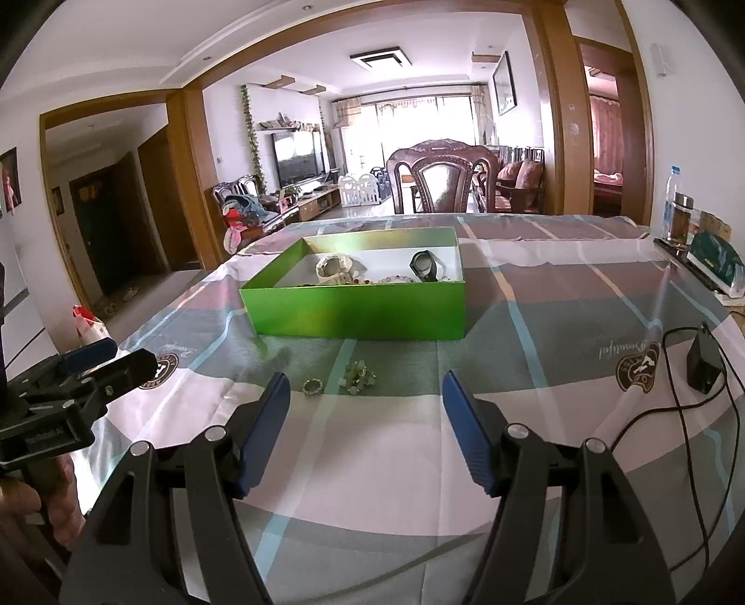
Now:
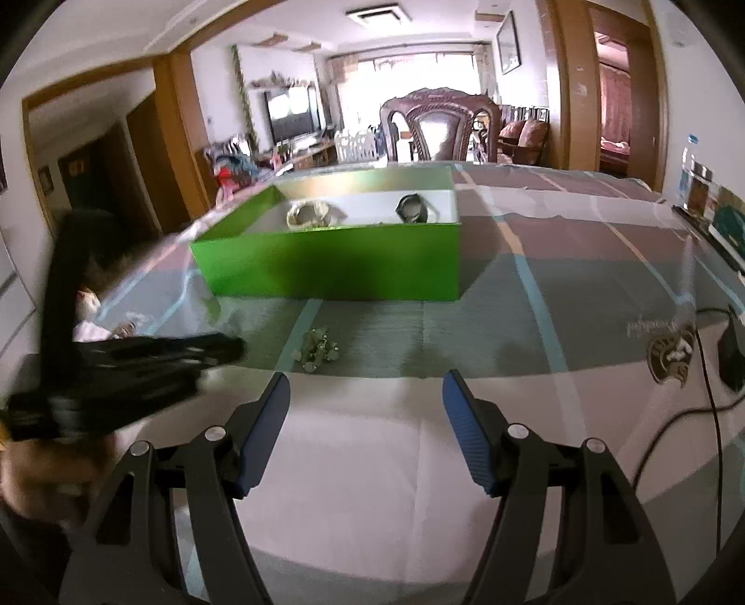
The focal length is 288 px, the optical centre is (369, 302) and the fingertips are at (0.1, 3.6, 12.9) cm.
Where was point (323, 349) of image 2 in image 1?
[364, 376]
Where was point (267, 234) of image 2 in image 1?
[303, 284]
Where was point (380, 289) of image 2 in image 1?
[402, 332]
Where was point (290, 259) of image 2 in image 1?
[326, 307]
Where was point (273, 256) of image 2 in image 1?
[310, 304]
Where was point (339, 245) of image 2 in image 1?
[366, 296]
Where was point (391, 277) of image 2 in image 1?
[410, 322]
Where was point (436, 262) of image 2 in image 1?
[446, 310]
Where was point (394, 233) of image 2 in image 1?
[411, 288]
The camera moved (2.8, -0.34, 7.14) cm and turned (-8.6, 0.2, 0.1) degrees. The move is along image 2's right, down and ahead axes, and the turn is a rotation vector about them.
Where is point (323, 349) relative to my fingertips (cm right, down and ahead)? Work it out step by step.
Match in image 1: (364, 376)
Lens distortion: small
Corrected for the turn = (364, 376) rotated by (8.6, -0.2, -0.1) degrees = (363, 331)
Shift in x = 363 - 323 = 40 px
Pixels from centre = 363 - 369 = -6 px
Depth = (focal length * move right - pixels from centre * move ahead) / shift = (288 * 2.8 - (-6) * 7.14) / 40 = (806.4 - (-42.84)) / 40 = 849.24 / 40 = 21.2 cm
Right of the camera = (x - centre x) * depth / focal length = (323 - 369) * 21.2 / 288 = -3.4 cm
Down from the camera = (y - centre y) * depth / focal length = (349 - 302) * 21.2 / 288 = 3.5 cm
From the fingertips = (right, down, depth) - fingertips = (-3.4, 3.5, 21.2) - (0.1, 3.6, 12.9) = (-3.5, -0.1, 8.3) cm
Is that point where the fingertips would close? no
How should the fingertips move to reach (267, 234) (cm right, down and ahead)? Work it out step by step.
Match in image 1: (303, 284)
Lens distortion: too large to triangulate
Estimated depth ~ 23.5 cm
Right of the camera ~ -8.9 cm
Down from the camera ~ -6.0 cm
From the fingertips = (right, down, depth) - fingertips = (-8.9, -6.0, 23.5) - (0.1, 3.6, 12.9) = (-9.0, -9.6, 10.6) cm
Is that point where the fingertips would close? no
